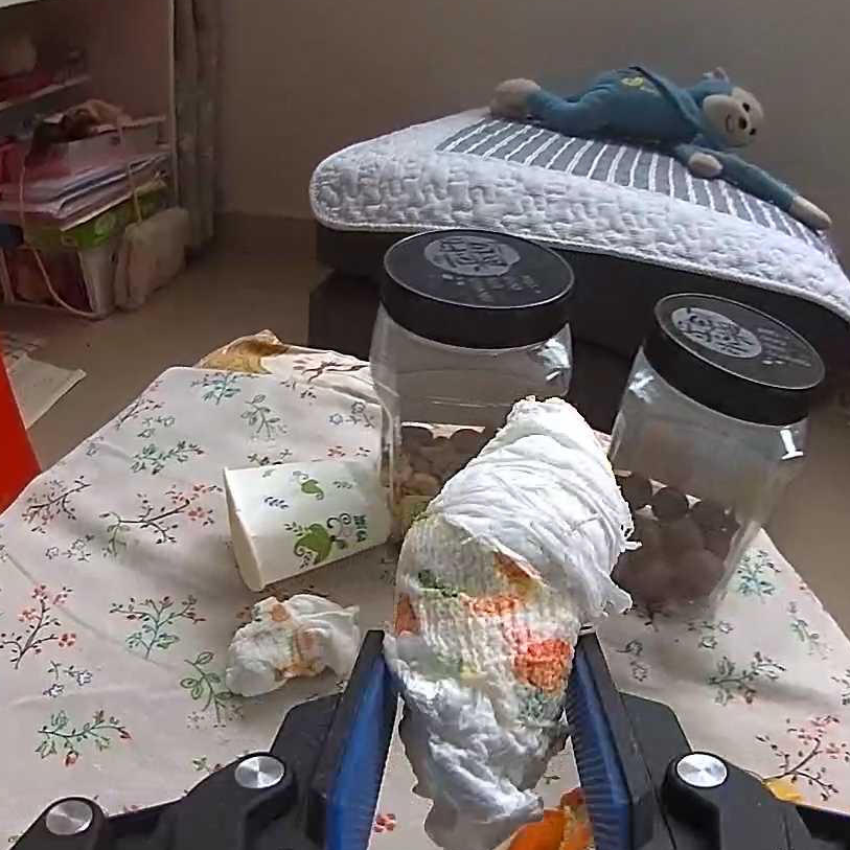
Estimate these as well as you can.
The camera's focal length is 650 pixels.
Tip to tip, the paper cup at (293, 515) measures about eight centimetres.
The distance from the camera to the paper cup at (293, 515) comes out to thirty-two centimetres.
